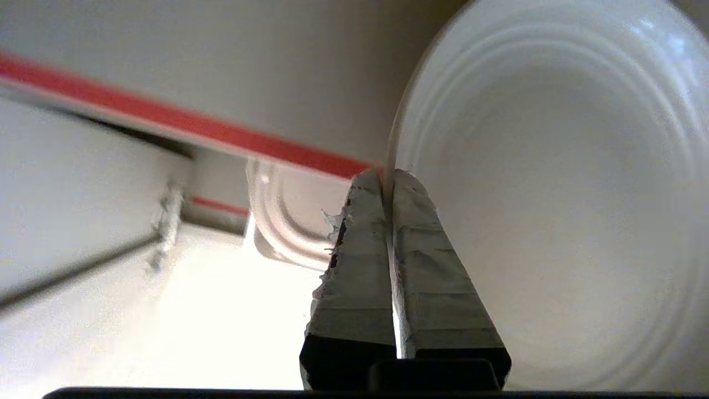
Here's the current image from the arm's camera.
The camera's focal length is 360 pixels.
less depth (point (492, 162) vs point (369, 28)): Point (369, 28).
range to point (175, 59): 12.5 centimetres.
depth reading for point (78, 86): 11.9 centimetres.
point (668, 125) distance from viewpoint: 17.9 centimetres.
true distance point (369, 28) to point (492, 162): 9.2 centimetres.
